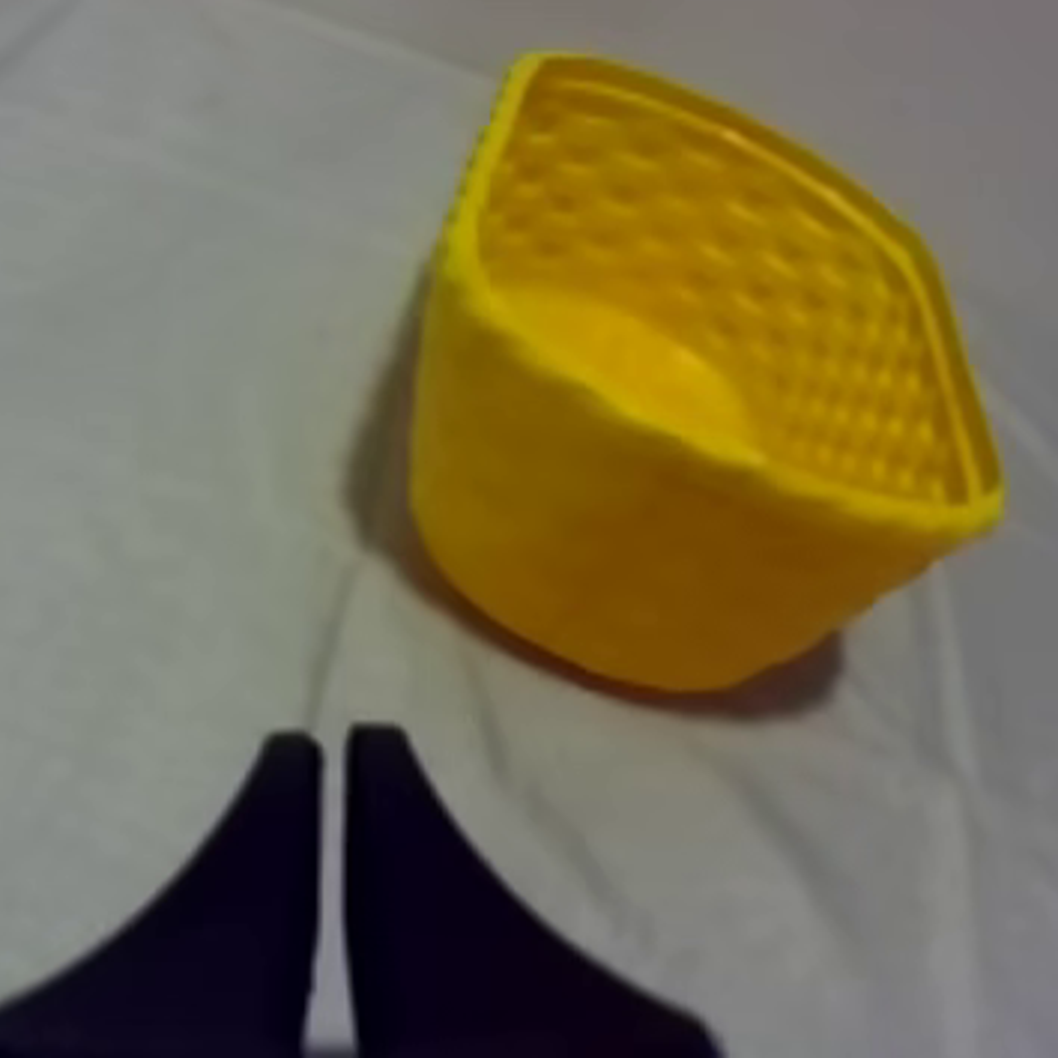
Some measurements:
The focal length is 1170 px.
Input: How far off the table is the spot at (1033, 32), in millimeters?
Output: 157
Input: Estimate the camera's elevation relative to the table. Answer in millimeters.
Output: 260
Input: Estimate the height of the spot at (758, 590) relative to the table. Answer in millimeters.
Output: 63
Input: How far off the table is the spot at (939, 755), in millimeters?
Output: 0
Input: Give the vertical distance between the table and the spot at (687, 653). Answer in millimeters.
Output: 27
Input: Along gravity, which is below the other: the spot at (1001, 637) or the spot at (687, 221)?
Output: spot at (1001, 637)
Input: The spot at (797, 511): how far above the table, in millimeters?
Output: 97
